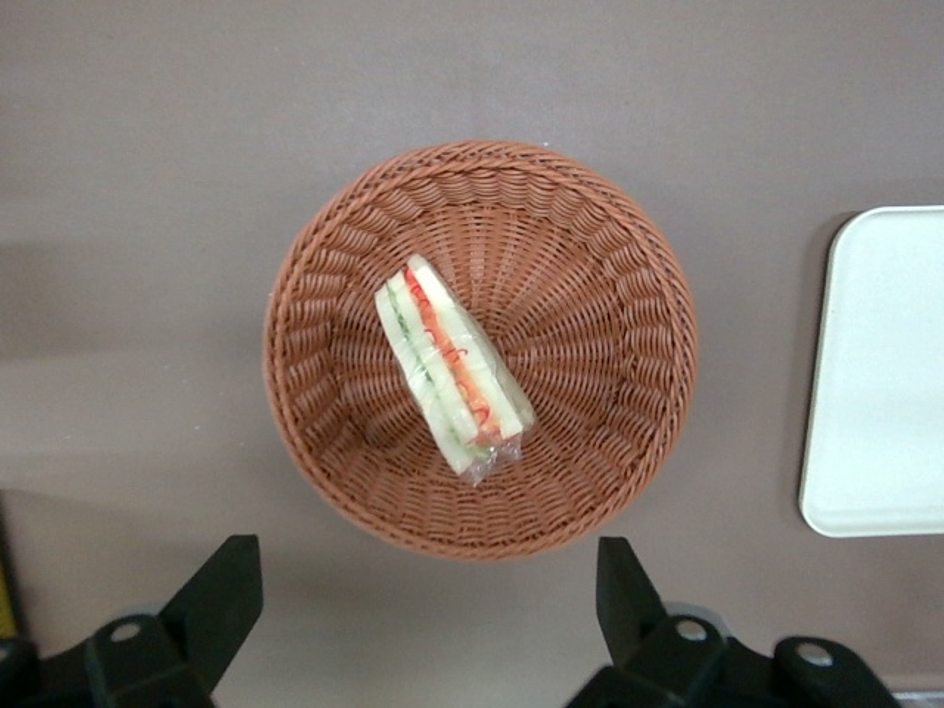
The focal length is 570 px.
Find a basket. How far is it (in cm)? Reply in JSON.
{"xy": [606, 279], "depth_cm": 41.5}
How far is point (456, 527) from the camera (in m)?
0.432
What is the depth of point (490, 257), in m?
0.404
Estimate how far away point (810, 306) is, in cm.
43.5
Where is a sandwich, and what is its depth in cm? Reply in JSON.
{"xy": [449, 370], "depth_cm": 34.4}
